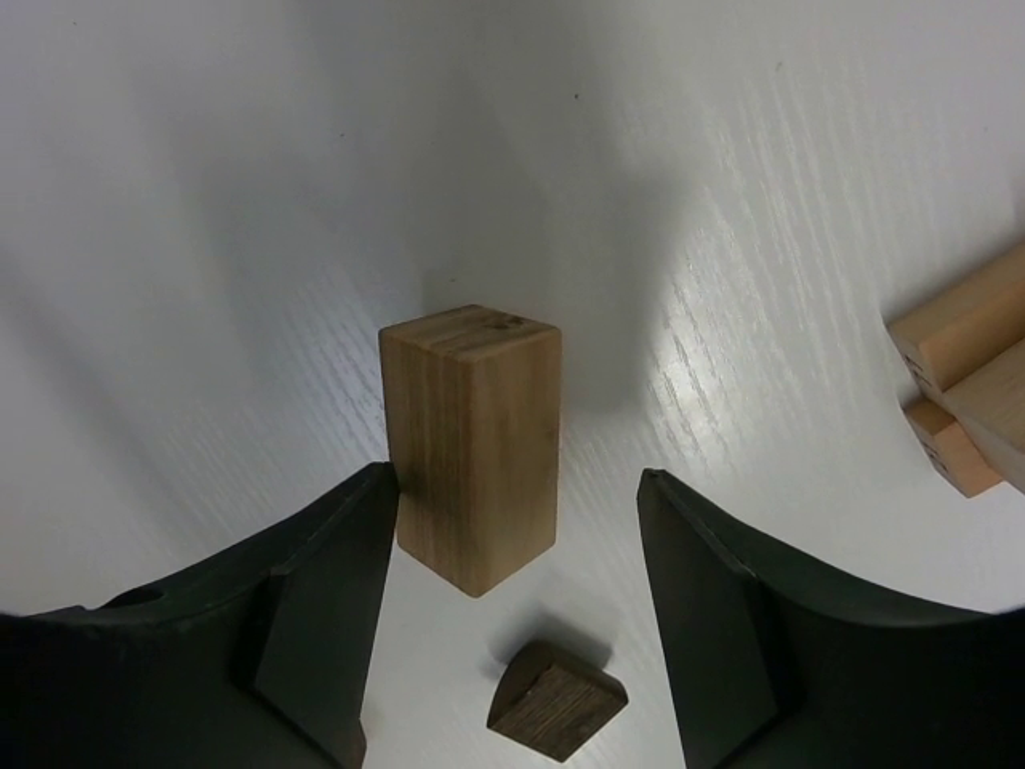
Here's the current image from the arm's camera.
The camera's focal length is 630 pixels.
Does the light tan wood block near 471,375 surpass 3 inches in width? Write 1 for yes and 0 for no.
=> 0
Range to the light tan wood block near 471,375, in inches? No need to be exact.
=> 5 inches
